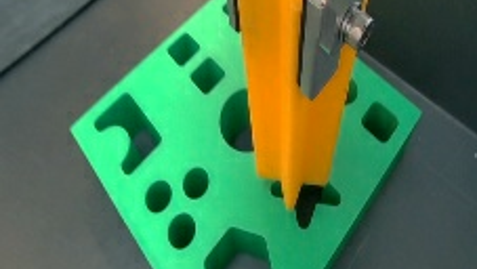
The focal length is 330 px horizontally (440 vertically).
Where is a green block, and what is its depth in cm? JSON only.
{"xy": [160, 141], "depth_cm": 30.3}
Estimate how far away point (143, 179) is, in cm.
27.6
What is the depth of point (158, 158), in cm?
28.4
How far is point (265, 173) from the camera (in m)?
0.225
